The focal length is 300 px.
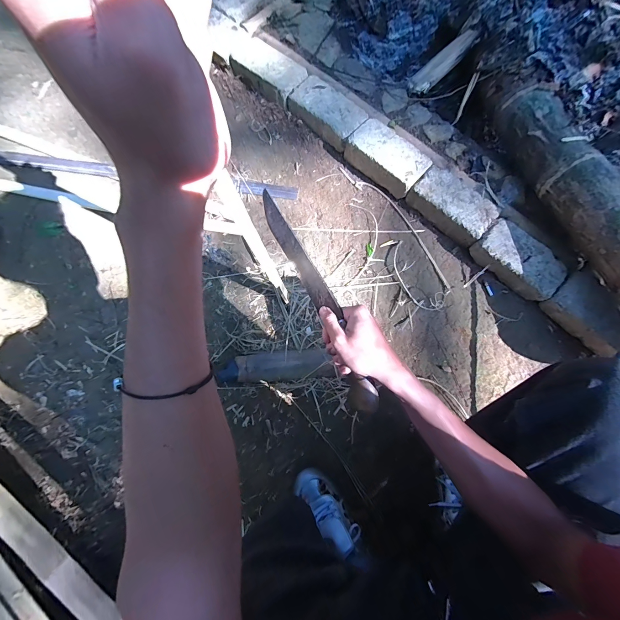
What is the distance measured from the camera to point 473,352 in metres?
0.713

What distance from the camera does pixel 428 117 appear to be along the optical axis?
811mm

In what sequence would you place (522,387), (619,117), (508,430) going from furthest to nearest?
(619,117) → (522,387) → (508,430)

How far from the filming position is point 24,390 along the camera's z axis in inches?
25.20

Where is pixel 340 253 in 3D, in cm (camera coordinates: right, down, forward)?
(7.9, -14.7, 76.9)

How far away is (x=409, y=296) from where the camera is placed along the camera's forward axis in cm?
73.9

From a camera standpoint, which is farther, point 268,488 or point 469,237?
point 469,237

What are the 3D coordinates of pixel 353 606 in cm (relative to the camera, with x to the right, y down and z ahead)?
(4.1, 28.1, 28.0)

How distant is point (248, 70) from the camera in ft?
2.664

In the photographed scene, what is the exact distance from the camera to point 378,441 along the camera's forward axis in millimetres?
676

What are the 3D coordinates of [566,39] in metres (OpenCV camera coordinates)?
(0.755, -0.796, 0.869)

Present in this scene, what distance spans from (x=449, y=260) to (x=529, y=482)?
56.9cm

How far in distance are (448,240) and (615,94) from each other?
724 millimetres

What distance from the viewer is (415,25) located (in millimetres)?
980

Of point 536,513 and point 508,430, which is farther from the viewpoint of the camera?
point 508,430

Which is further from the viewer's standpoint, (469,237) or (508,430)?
(469,237)

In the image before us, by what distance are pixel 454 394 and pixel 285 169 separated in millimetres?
731

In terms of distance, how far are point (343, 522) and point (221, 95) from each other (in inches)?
43.81

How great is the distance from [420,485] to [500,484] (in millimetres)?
356

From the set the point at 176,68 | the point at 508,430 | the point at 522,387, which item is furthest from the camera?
the point at 522,387

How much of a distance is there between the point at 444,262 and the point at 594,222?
293 millimetres

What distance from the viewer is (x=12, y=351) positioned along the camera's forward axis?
65.6 cm

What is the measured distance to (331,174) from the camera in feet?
2.701
